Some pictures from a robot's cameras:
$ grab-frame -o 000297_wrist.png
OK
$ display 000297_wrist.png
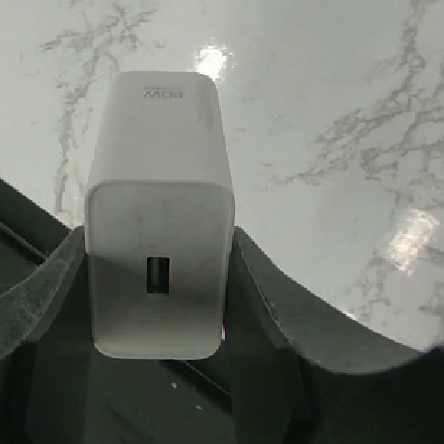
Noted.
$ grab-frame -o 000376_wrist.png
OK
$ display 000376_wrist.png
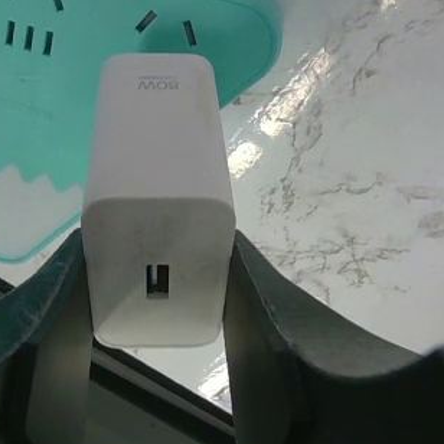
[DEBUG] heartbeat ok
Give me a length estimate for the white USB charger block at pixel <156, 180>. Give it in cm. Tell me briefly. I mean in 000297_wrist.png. Approximately 7.4 cm.
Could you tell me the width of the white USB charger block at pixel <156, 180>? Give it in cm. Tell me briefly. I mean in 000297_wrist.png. Something like 3.2 cm.
